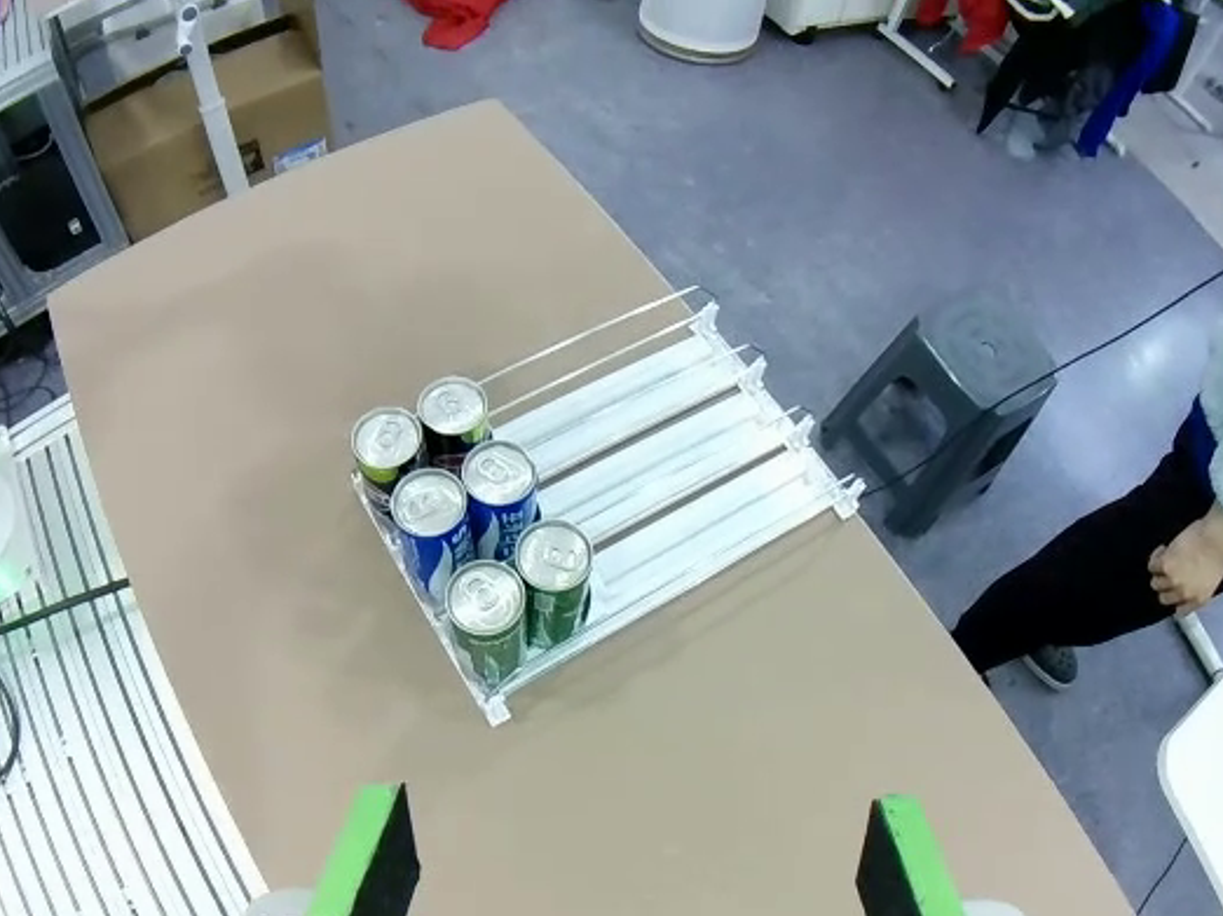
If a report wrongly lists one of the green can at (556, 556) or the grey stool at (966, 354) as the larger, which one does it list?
the green can
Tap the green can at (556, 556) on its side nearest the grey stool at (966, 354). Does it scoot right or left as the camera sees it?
left
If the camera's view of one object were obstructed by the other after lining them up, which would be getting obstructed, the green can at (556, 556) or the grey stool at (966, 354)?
the grey stool
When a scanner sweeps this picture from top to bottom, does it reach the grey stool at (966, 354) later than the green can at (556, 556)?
no
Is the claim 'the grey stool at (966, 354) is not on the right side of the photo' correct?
no
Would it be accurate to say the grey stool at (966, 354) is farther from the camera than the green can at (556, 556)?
yes
